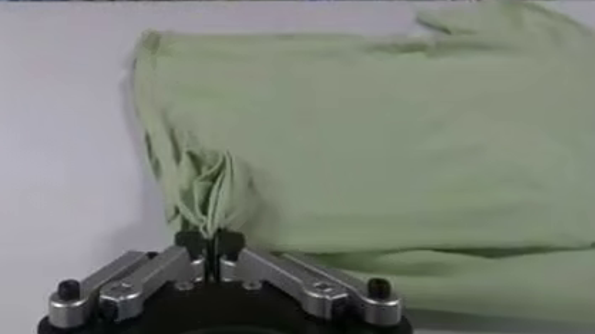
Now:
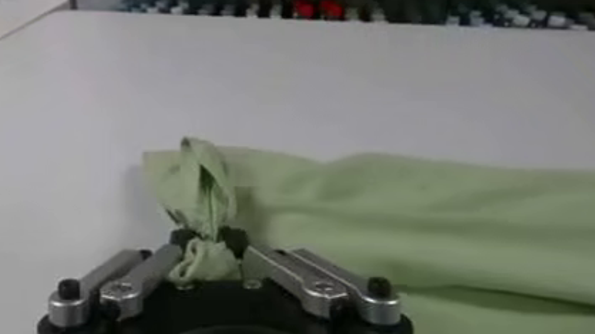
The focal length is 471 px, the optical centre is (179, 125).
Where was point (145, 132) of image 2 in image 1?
[36, 125]
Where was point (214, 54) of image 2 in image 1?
[92, 42]
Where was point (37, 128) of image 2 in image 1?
out of view
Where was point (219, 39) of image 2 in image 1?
[96, 26]
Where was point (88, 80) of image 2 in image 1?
out of view
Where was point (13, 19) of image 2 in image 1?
out of view
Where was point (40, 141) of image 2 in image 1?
out of view
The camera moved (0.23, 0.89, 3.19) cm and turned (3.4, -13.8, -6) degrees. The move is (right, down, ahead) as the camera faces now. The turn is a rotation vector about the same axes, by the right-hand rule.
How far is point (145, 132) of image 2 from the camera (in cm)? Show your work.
In image 1: (36, 125)
Lens distortion: small
Without the rotation = (36, 125) rotated by (-3.4, 13.8, 6) degrees = (153, 144)
Disparity in y = 144 - 132 = 12 px
Pixels from centre = 144 - 125 = 19 px
Depth = (focal length * move down - pixels from centre * move ahead) / disparity = (471 * 0.89 - 19 * 3.19) / 12 = (419.19 - 60.61) / 12 = 358.58 / 12 = 29.9 cm
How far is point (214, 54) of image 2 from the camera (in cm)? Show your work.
In image 1: (92, 42)
Lens distortion: small
Without the rotation = (92, 42) rotated by (-3.4, 13.8, 6) degrees = (214, 69)
Disparity in y = 69 - 54 = 15 px
Pixels from centre = 69 - 125 = -56 px
Depth = (focal length * move down - pixels from centre * move ahead) / disparity = (471 * 0.89 - (-56) * 3.19) / 15 = (419.19 - (-178.64)) / 15 = 597.83 / 15 = 39.9 cm
